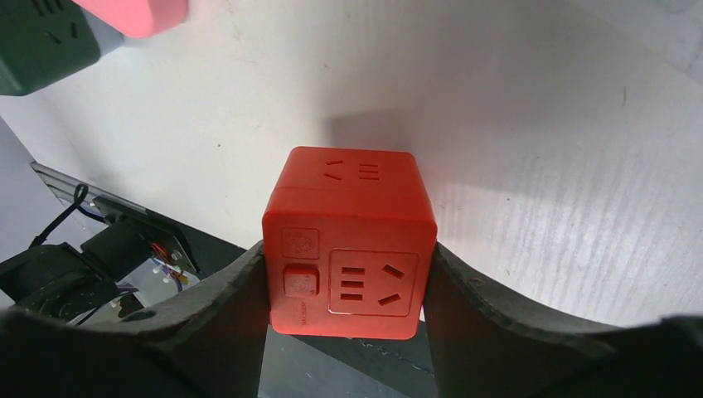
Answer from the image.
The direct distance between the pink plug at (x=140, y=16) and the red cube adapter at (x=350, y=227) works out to 15.2cm.
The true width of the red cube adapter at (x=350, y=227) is 5.5cm.
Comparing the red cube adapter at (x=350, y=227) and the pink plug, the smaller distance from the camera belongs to the red cube adapter.
